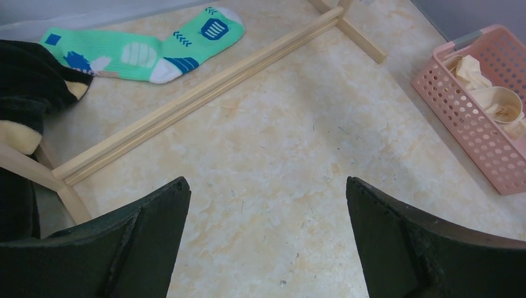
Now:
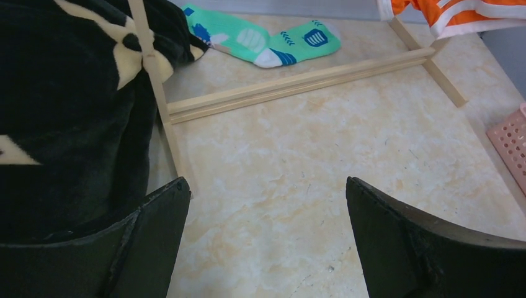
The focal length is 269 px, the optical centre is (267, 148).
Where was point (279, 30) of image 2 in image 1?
[171, 31]
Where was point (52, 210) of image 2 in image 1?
out of view
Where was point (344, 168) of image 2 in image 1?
[275, 171]
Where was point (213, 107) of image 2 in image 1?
[113, 151]
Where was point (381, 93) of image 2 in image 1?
[299, 72]
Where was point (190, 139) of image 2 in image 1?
[99, 195]
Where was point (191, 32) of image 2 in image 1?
[65, 65]
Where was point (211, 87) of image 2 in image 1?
[107, 125]
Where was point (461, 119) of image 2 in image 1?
[384, 76]
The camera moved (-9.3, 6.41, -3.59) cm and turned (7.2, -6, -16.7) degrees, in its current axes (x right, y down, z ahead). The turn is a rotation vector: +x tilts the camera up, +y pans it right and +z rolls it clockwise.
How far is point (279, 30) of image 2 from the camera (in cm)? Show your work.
Same point in image 1: (171, 31)
Lens distortion: small
Corrected for the turn = (171, 31) rotated by (-7.2, 6, 16.7) degrees = (235, 54)
Shift in x = 235 - 279 = -44 px
Pixels from centre = 235 - 267 = -32 px
Depth = (focal length * move right - pixels from centre * move ahead) / shift = (269 * (-9.3) - (-32) * (-3.59)) / (-44) = (-2501.7 - 114.88) / (-44) = -2616.58 / (-44) = 59.5 cm
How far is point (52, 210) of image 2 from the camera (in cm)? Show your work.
Same point in image 1: out of view, so can't triangulate
Estimated depth: about 20.8 cm
